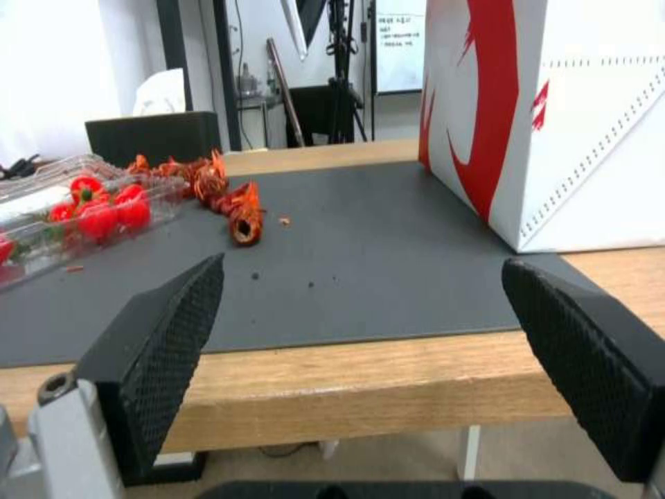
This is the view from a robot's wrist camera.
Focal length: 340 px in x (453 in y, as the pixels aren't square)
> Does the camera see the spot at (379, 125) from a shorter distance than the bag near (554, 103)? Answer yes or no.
no
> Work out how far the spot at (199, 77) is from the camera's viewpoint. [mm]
1076 mm
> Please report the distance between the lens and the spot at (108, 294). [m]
0.246 m
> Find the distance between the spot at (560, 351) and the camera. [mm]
93 mm
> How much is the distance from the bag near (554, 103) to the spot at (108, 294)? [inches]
12.6 in
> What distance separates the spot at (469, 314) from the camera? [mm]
186 mm
